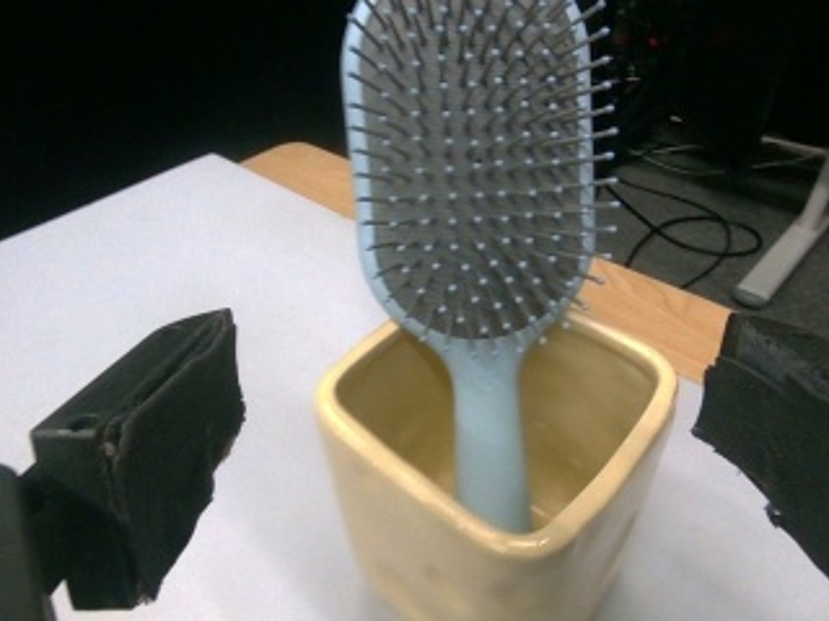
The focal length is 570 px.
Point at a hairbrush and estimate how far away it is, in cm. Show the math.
Position in the image: (472, 117)
Edge pixels: (363, 266), (589, 266)
Size in pixels = 589 − 363 = 226 px
True size ≈ 6.5 cm
Depth = focal length × true size ÷ size in pixels = 570 × 6.5 ÷ 226 = 16.4 cm
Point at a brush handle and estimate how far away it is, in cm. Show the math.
Position in the image: (490, 464)
Edge pixels: (458, 442), (522, 437)
Size in pixels = √((522 − 458)² + (442 − 437)²) = 64 px
True size ≈ 2.1 cm
Depth = focal length × true size ÷ size in pixels = 570 × 2.1 ÷ 64 = 18.7 cm
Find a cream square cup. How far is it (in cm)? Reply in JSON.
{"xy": [452, 567], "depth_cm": 13.6}
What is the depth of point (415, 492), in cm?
13.2
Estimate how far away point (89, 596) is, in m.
0.065
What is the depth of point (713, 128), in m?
1.721
